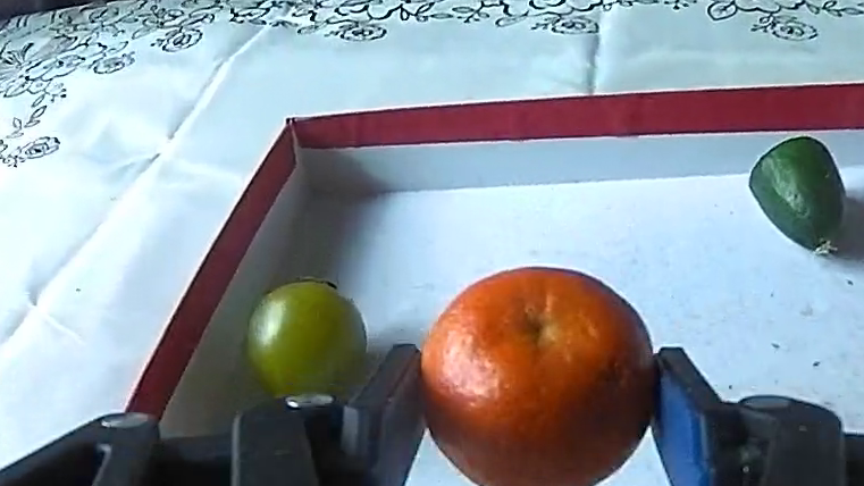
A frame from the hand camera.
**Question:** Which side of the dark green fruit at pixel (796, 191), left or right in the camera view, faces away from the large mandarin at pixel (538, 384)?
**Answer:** right

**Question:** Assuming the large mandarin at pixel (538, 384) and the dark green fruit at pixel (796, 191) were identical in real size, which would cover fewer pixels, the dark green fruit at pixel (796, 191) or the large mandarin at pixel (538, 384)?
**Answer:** the dark green fruit

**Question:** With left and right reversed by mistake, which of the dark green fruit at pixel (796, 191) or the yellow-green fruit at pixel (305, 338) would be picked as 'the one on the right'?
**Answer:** the yellow-green fruit

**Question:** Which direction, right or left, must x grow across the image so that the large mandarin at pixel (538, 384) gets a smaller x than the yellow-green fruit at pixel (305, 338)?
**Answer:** left

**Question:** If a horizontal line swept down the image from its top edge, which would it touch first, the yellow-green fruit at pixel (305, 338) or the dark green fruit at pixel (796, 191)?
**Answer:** the dark green fruit

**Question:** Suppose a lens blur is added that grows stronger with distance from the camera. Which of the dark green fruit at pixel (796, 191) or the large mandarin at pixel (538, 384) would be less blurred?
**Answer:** the large mandarin

